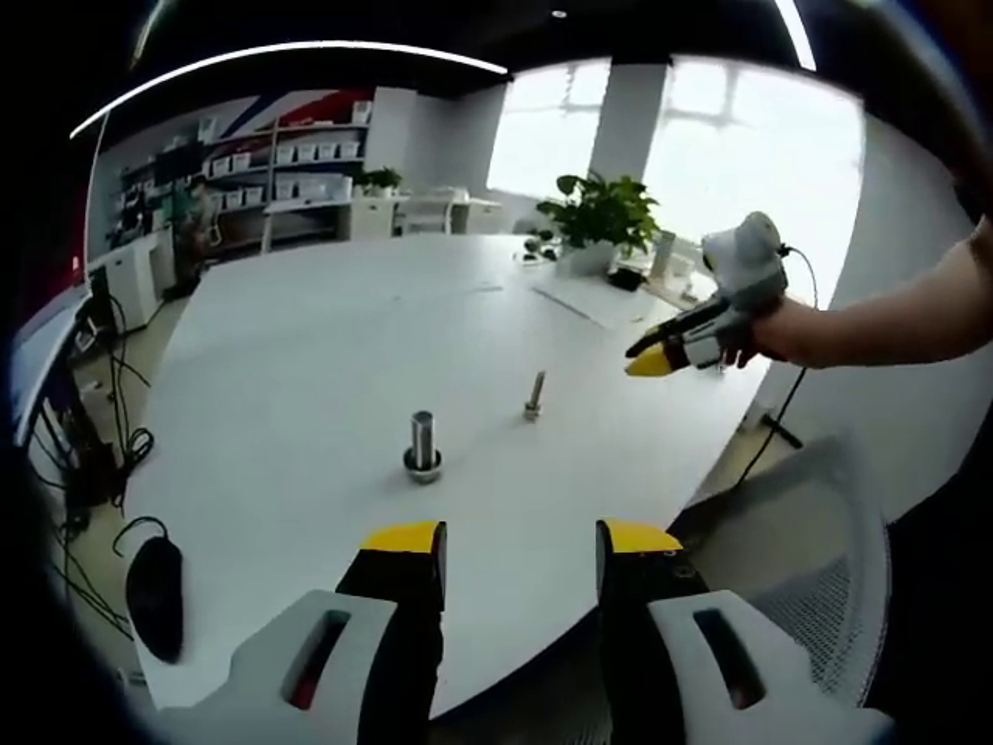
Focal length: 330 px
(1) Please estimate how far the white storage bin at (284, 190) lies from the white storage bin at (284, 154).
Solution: 59.2 cm.
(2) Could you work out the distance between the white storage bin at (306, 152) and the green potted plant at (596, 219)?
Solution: 502.4 cm.
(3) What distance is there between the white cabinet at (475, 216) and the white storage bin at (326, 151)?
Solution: 304.6 cm.
